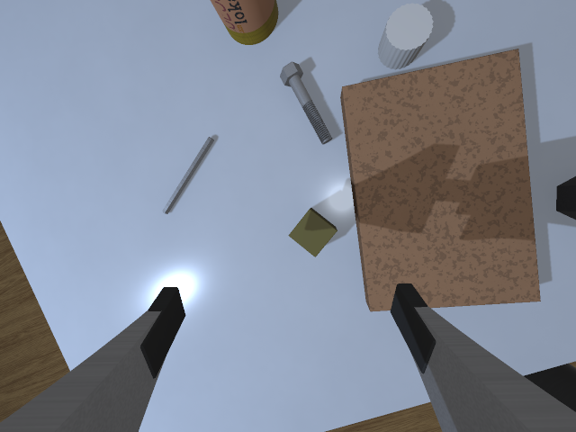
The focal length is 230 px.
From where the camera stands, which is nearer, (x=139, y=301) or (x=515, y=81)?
(x=515, y=81)

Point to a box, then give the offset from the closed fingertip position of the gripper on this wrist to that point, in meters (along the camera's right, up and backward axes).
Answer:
(443,184), offset (0.113, 0.067, -0.049)

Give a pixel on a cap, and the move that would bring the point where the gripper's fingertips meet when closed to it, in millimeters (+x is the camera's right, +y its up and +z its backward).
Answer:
(404, 35), offset (82, 170, -42)

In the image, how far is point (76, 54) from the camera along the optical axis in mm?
229

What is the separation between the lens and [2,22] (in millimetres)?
239

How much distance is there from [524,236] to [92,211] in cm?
37.8

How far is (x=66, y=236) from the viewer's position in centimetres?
24.6

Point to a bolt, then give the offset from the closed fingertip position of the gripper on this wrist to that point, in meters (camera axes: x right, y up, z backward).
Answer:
(294, 81), offset (0.005, 0.152, -0.067)

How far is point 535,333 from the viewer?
18.4cm

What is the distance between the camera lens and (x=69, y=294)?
25.1 centimetres

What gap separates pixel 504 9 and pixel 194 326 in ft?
1.218

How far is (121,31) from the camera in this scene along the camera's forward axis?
219mm

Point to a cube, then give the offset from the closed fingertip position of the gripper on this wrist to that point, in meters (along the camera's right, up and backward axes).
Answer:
(313, 232), offset (0.020, 0.031, -0.059)

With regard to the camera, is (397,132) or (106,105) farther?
(106,105)

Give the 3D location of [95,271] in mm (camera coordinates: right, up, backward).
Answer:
(-203, -58, -243)

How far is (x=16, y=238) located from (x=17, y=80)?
0.552 feet

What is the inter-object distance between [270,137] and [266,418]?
269 mm

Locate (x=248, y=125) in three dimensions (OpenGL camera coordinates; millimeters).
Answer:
(-35, 81, -207)

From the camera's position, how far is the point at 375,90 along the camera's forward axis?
0.170 metres

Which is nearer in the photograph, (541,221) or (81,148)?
(541,221)

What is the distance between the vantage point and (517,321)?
185 millimetres
